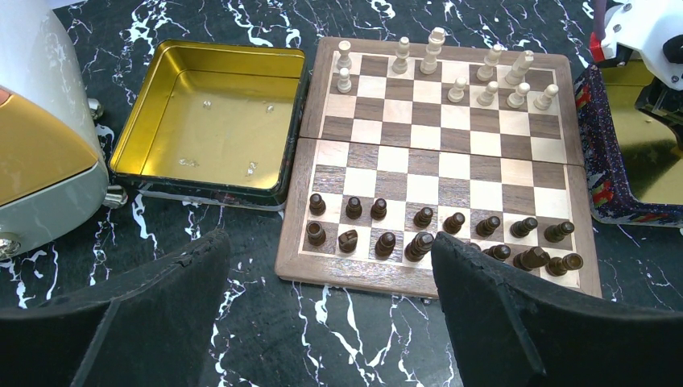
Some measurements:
> What depth does the camera see the surface at (391,354) at? Round it. Use a full sentence.
The camera sees the surface at (391,354) at a depth of 0.31 metres.
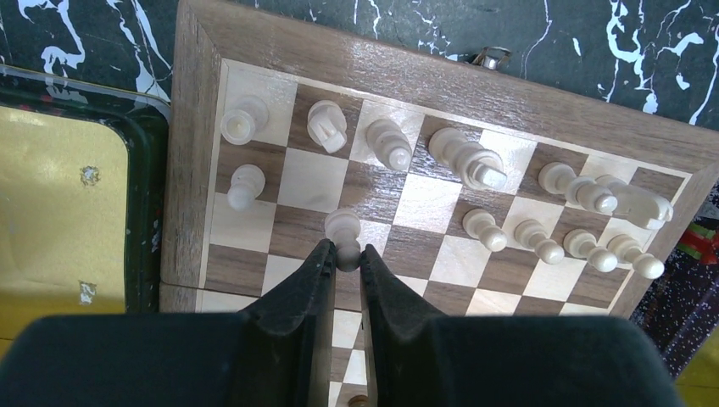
> What depth does the camera see the surface at (123,192) at? Round it. Use a full sentence.
The camera sees the surface at (123,192) at a depth of 0.20 metres.
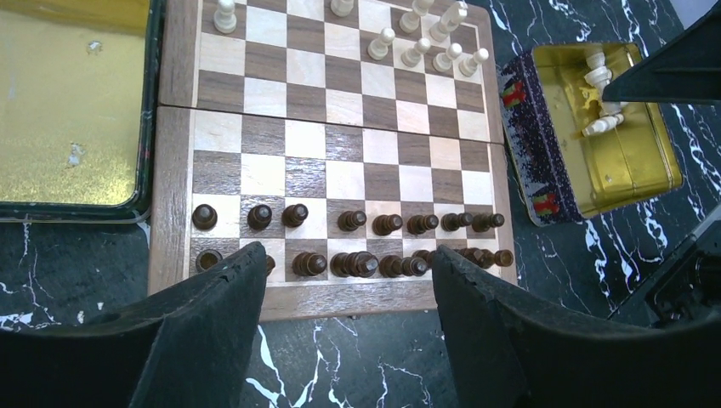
> What depth does the camera see the surface at (355,198) at? Round it. Use a full sentence.
The camera sees the surface at (355,198) at a depth of 0.28 metres.
